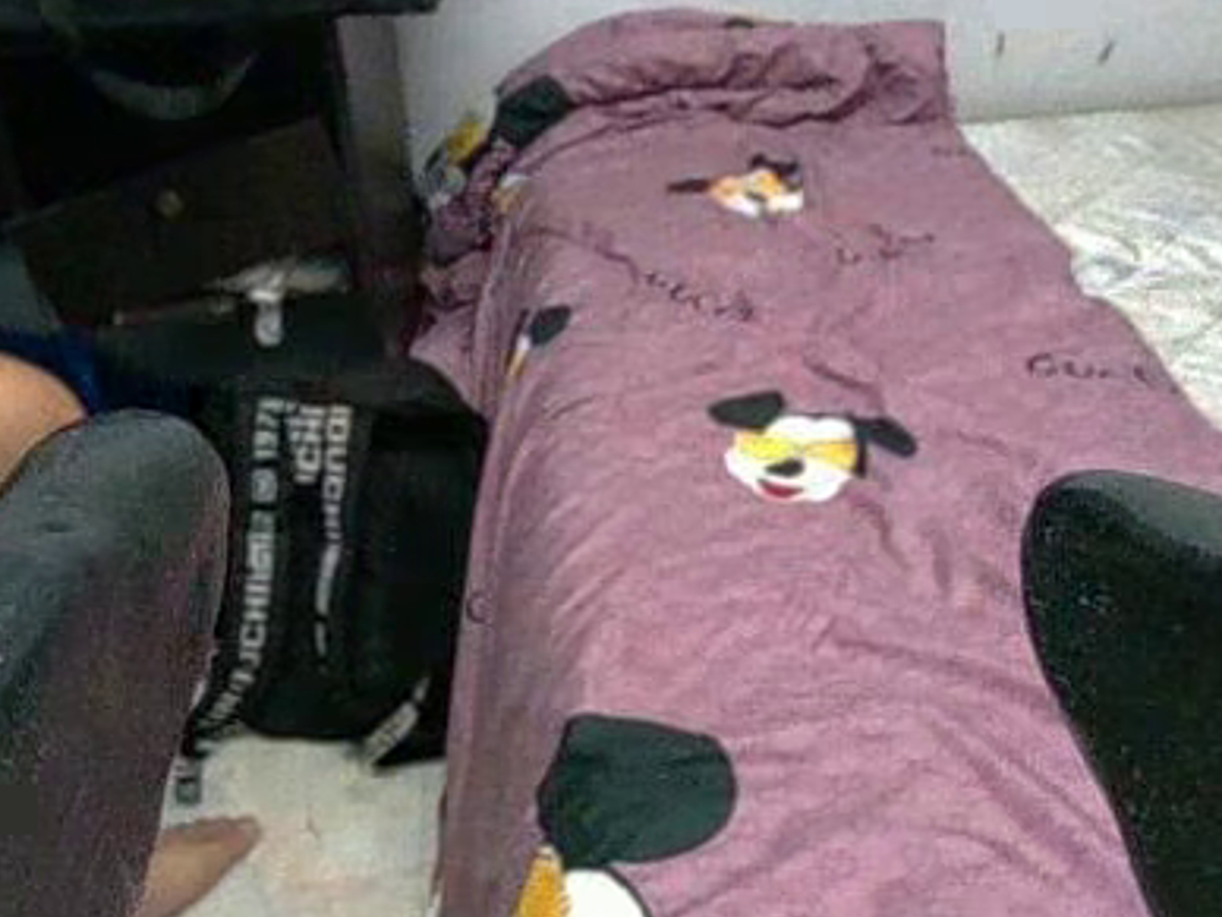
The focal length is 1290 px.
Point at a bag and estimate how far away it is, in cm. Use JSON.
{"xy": [357, 464], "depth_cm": 112.5}
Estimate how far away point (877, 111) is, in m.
1.34
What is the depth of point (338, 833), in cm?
112.0
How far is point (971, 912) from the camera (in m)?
0.50
